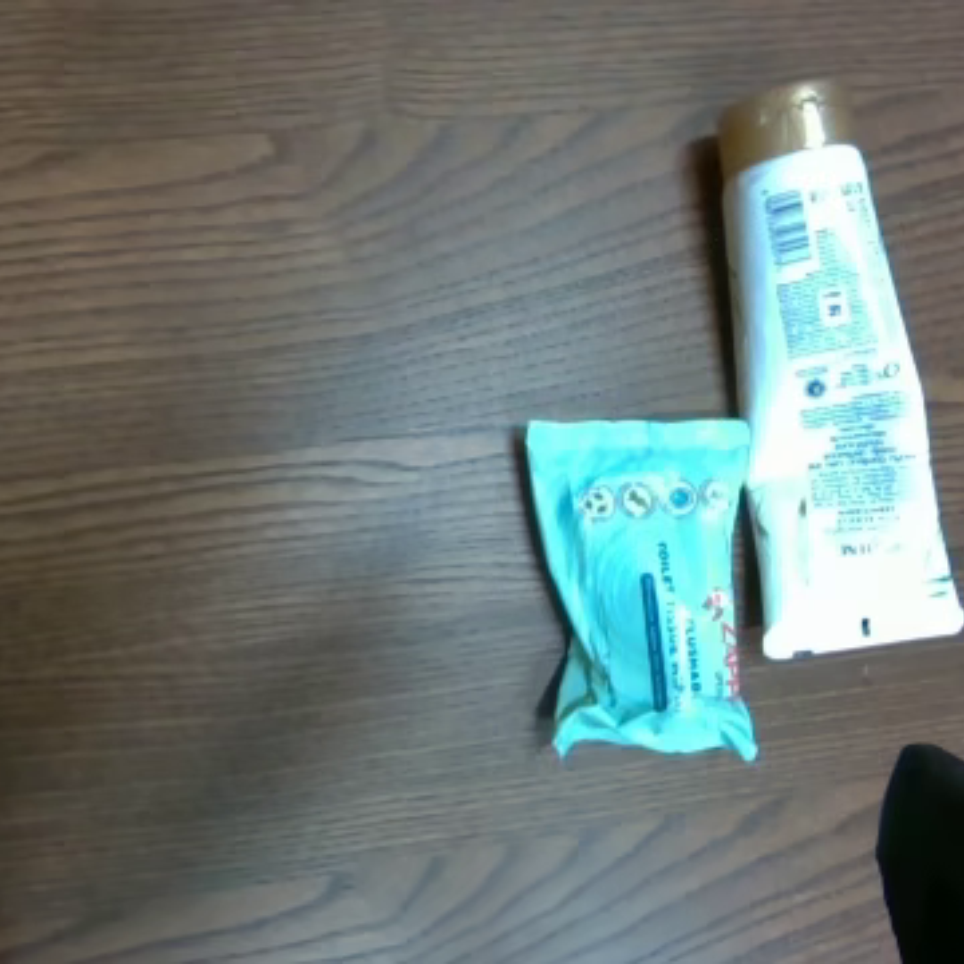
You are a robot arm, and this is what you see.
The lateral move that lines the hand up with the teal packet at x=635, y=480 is 8.3 centimeters to the right.
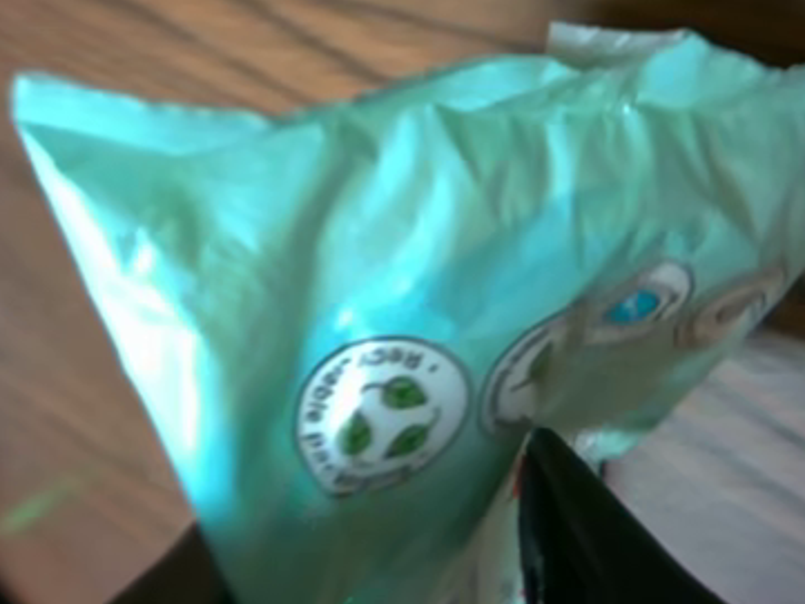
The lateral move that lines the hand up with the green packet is 0.4 centimeters to the right.
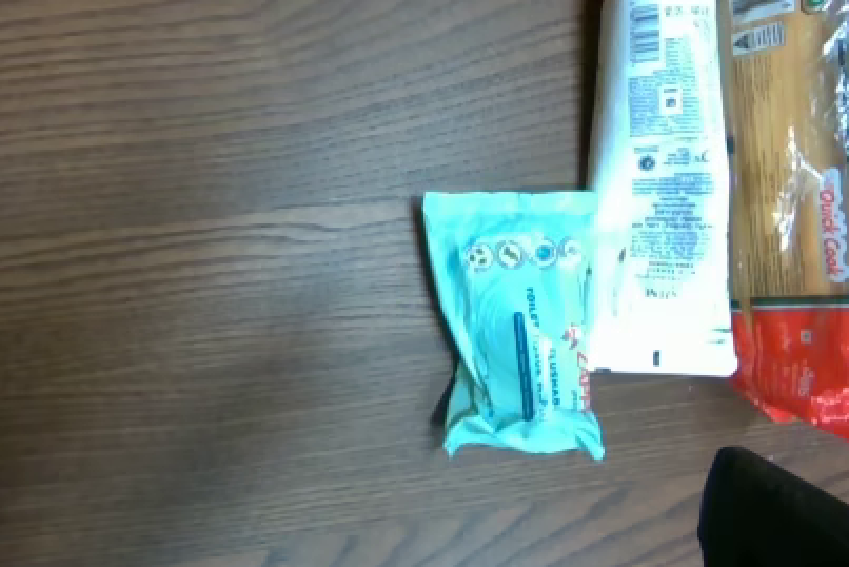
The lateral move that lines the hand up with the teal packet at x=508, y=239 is 8.3 centimeters to the right.
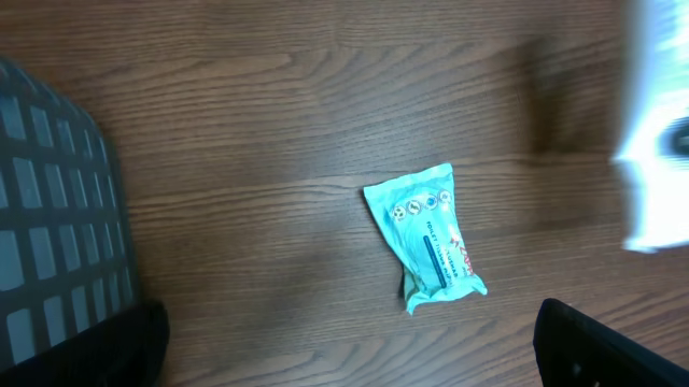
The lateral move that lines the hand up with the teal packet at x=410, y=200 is 6.0 centimeters to the right.
